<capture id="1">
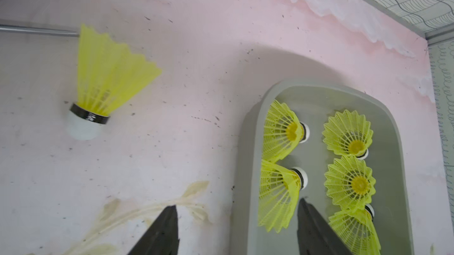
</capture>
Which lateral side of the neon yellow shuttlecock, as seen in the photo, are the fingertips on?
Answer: left
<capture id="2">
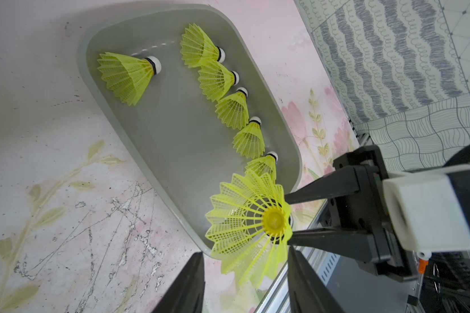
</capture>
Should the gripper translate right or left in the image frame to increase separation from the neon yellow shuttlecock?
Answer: right
